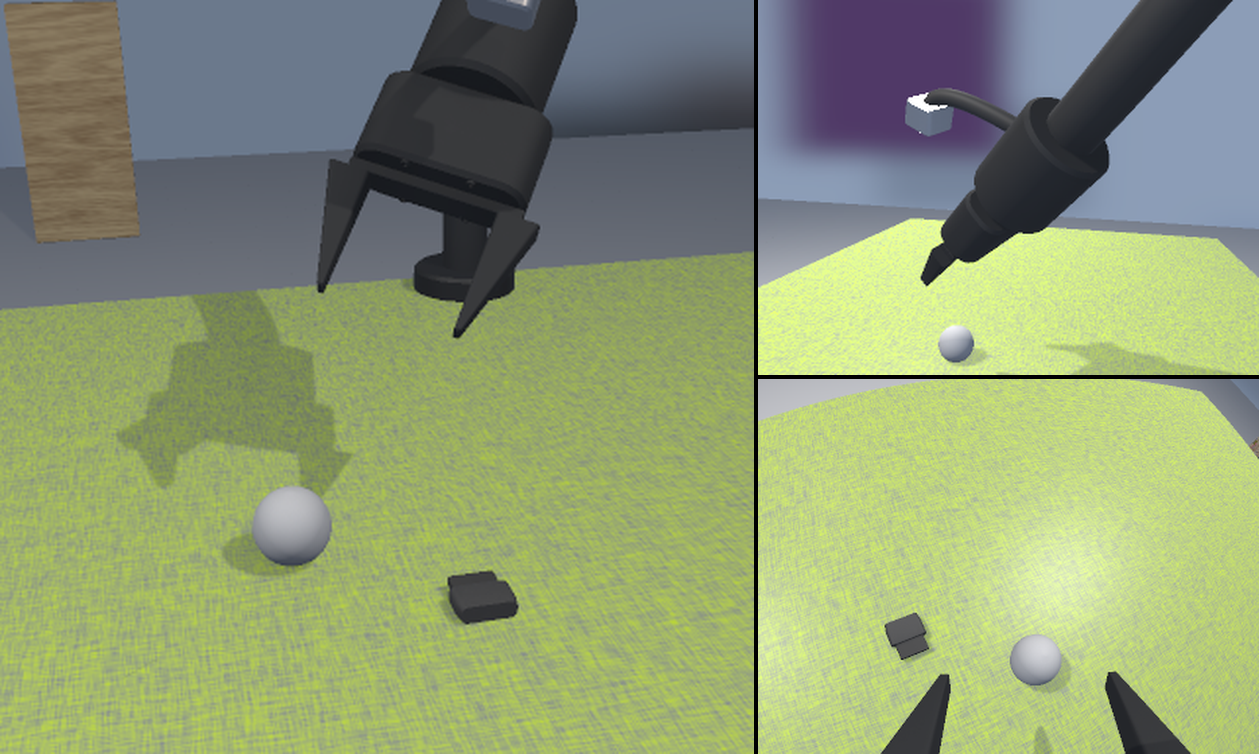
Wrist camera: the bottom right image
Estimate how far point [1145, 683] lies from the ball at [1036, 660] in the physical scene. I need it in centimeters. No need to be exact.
13 cm
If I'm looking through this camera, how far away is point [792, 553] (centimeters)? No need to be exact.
25 cm.
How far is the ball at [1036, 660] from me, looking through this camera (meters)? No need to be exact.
It's about 0.23 m away.
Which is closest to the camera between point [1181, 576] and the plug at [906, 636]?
The plug at [906, 636], it seems.
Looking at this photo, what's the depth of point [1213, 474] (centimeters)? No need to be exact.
Around 50 cm.
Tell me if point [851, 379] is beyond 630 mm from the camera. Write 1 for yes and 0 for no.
1
